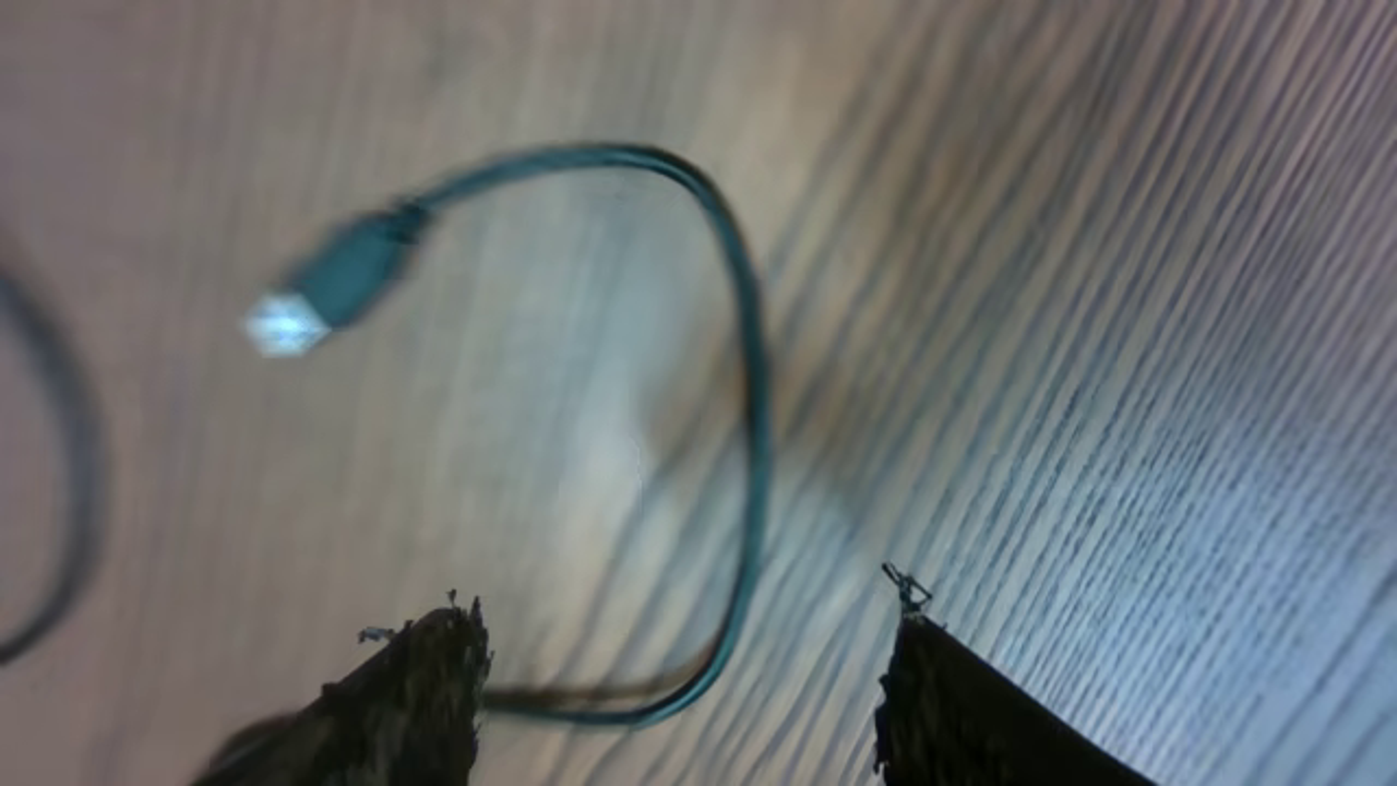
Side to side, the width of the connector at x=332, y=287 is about 2 cm.
